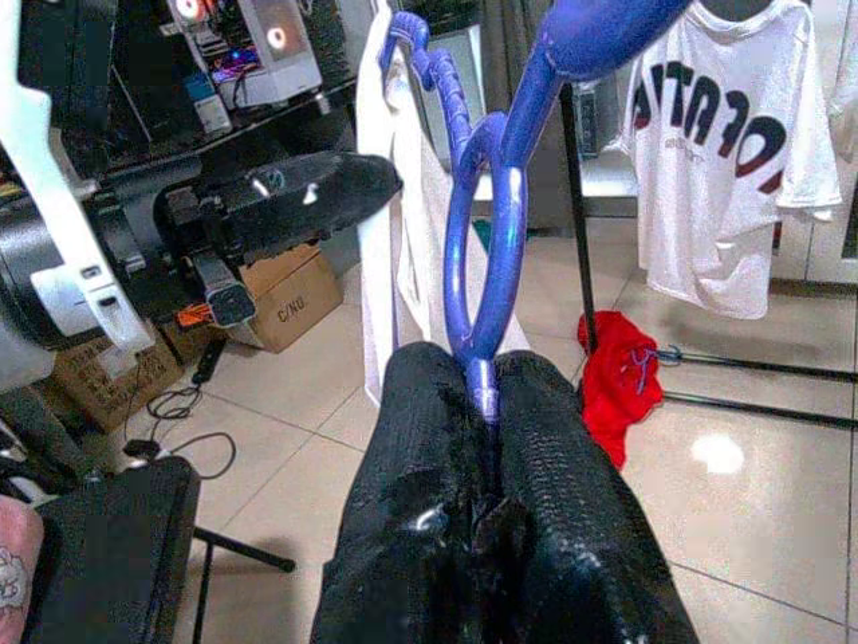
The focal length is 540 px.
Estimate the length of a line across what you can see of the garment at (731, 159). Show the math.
Actual span ≈ 32.9 cm
Edge pixels: (637, 172), (831, 146)
Apparent span = √((831 - 637)² + (172 - 146)²) = 196 px
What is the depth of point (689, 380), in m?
1.138
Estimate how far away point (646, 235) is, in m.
1.049
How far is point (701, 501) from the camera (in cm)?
92.4
